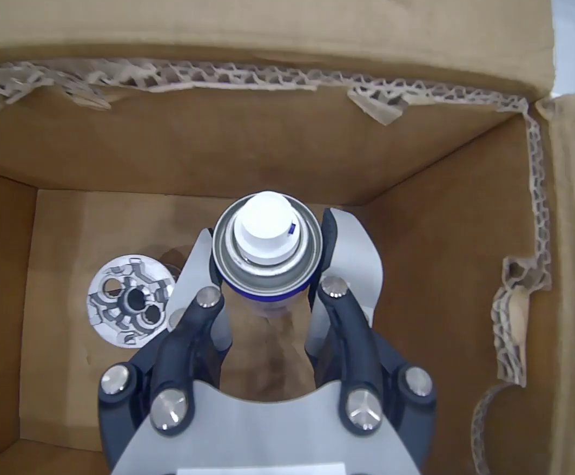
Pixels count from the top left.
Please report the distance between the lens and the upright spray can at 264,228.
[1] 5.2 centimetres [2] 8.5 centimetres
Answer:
[2] 8.5 centimetres
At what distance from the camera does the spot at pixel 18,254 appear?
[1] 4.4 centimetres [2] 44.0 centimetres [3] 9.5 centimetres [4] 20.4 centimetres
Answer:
[4] 20.4 centimetres
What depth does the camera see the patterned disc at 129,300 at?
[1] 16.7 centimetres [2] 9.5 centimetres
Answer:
[1] 16.7 centimetres
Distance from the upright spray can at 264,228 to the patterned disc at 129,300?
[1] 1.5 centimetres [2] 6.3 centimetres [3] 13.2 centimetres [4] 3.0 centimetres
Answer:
[3] 13.2 centimetres
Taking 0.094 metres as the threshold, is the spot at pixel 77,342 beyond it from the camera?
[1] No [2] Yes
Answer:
[2] Yes
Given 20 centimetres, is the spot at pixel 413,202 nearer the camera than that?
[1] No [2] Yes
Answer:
[2] Yes
